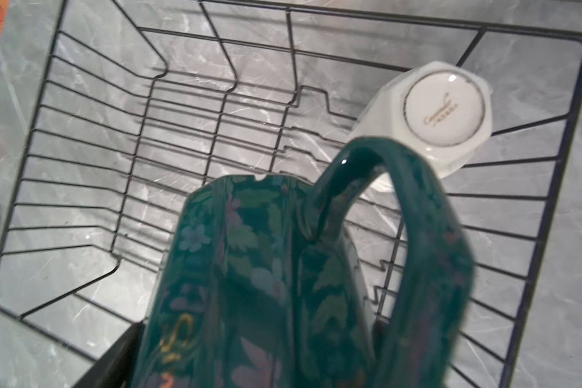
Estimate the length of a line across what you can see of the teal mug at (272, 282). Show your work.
Real span ~ 7.3 cm
Opposite edges: (159, 282), (471, 282)
Span in the image = 471 - 159 = 312 px
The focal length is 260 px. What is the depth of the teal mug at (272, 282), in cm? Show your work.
Depth = focal length * real span / span in the image = 260 * 7.3 / 312 = 6.1 cm
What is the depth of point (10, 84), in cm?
45.1
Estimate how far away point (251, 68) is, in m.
0.342
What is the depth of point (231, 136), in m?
0.342
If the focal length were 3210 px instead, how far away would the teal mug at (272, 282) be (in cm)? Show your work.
Depth = focal length * real span / span in the image = 3210 * 7.3 / 312 = 75.1 cm
